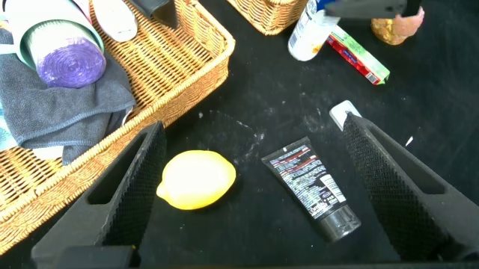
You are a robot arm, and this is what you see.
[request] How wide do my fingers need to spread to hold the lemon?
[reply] About 6.7 centimeters across.
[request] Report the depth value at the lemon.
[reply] About 25.9 centimeters from the camera.
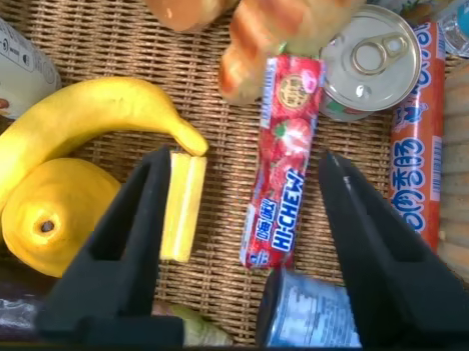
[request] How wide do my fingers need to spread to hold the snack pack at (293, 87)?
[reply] About 2.6 centimeters across.
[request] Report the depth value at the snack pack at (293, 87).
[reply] About 17.2 centimeters from the camera.
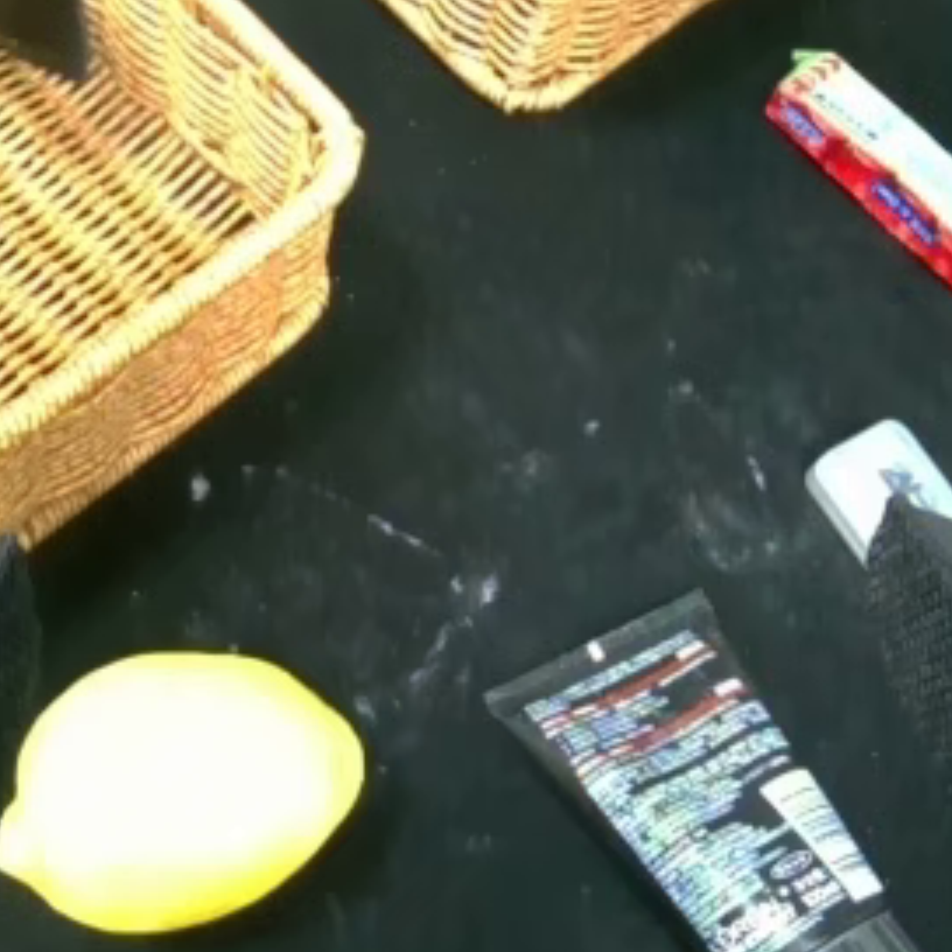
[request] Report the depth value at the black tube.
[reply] About 31.6 centimeters from the camera.
